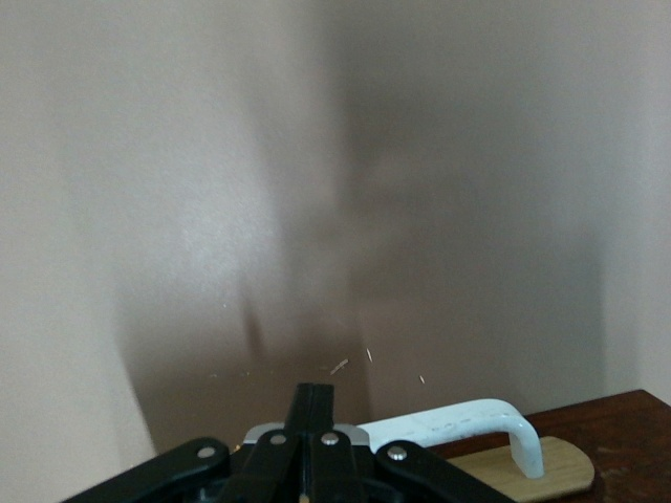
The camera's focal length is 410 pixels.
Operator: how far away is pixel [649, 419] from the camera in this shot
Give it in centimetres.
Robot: 27.8 centimetres.
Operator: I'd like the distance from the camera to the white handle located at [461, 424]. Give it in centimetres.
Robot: 16.6 centimetres.
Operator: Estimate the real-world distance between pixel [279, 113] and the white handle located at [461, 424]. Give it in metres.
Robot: 0.207 metres.
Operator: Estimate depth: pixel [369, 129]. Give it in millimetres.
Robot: 268 millimetres.
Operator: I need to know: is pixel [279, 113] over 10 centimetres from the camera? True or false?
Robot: True.
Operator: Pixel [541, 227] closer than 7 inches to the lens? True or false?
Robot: False.
